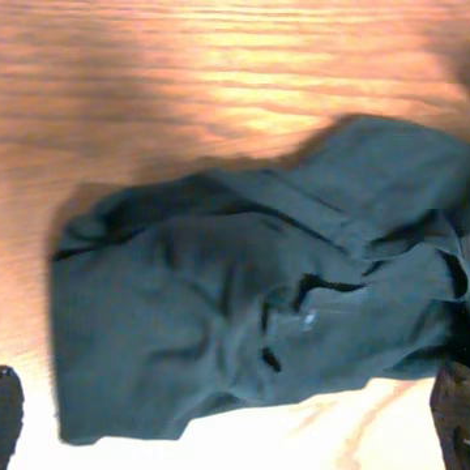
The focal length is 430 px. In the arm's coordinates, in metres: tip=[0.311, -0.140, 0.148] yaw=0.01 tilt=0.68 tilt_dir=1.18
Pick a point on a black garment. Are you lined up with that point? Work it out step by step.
Black garment: at (260, 287)
Where the gripper would land if it went straight down: (138, 337)
Gap right in the picture ~ 0.067 m
Gap up in the picture ~ 0.027 m
Picture right, in the arm's axes = (cos(yaw), sin(yaw)) = (cos(0.01), sin(0.01)) = (1.000, 0.010)
Picture up, in the arm's axes = (-sin(yaw), cos(yaw)) = (-0.010, 1.000)
Move = gap right * picture right + gap up * picture up = 0.067 * (1.000, 0.010) + 0.027 * (-0.010, 1.000) = (0.067, 0.028) m
Target = tip + move = (0.311, -0.140) + (0.067, 0.028) = (0.378, -0.112) m
Length of the move = sqrt(0.067**2 + 0.028**2) = 0.073 m
Lined up (within 0.02 m)? 0.073 >= 0.02, so no
